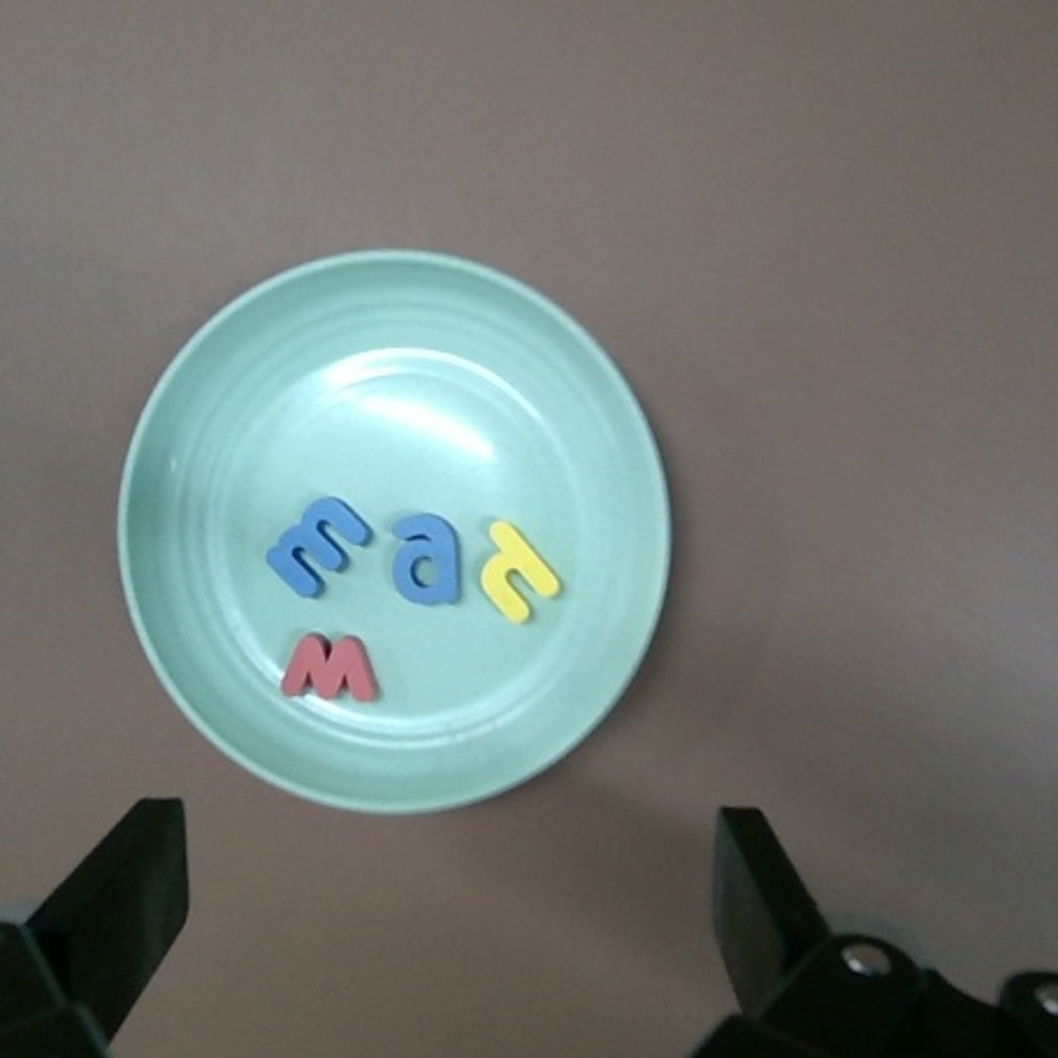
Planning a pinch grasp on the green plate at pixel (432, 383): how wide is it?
~200 mm.

